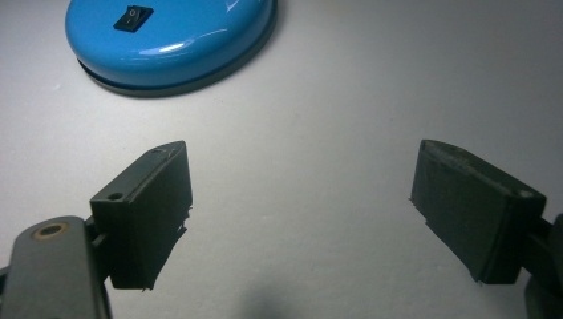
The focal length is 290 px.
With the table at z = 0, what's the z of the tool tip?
About 2.6 centimeters
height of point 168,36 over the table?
About 2.4 centimeters
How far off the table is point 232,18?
About 2.3 centimeters
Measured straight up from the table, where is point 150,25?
About 2.5 centimeters
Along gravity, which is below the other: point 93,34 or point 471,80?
Point 471,80
